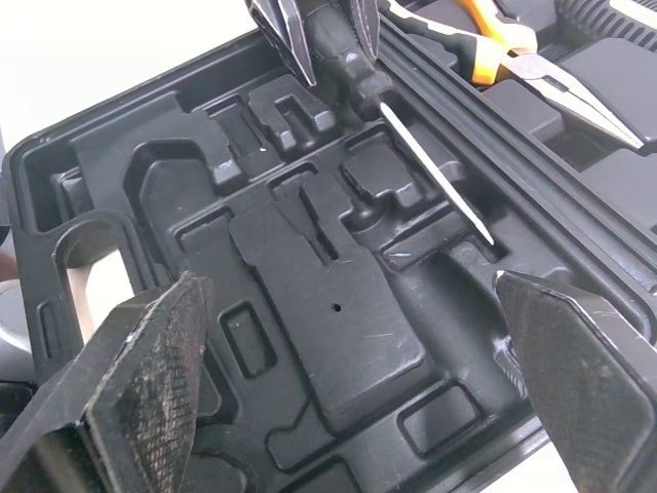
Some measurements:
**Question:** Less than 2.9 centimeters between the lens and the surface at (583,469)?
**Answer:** No.

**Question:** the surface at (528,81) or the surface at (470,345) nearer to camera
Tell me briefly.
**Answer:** It looks like the surface at (470,345) is nearer.

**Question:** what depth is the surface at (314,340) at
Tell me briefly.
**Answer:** Maybe 14 centimeters.

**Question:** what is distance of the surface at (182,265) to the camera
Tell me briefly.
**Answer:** Depth: 17 centimeters.

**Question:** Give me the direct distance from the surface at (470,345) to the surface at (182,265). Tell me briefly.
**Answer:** It comes to 12 centimeters.

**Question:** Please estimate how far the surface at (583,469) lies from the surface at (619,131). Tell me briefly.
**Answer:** Best guess: 14 centimeters.

